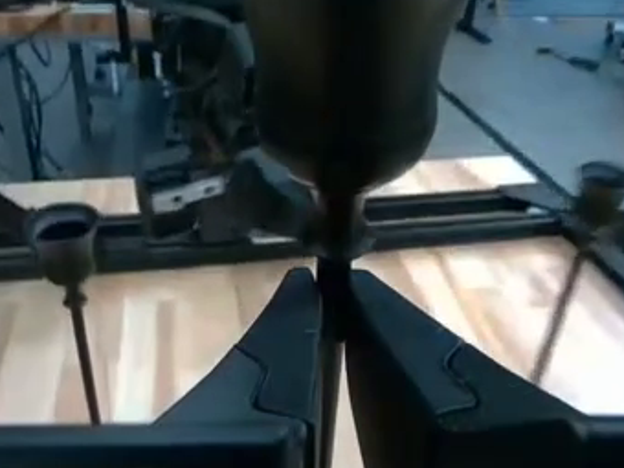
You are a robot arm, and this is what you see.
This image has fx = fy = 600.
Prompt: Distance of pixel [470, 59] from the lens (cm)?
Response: 392.9 cm

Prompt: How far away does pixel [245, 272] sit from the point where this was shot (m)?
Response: 0.560 m

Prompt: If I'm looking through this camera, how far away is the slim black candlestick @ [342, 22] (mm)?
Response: 76 mm

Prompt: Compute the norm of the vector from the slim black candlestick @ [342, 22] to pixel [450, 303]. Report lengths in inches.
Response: 19.2 in

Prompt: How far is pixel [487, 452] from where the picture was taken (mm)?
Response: 53 mm

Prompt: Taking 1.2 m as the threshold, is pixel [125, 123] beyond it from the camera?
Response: Yes

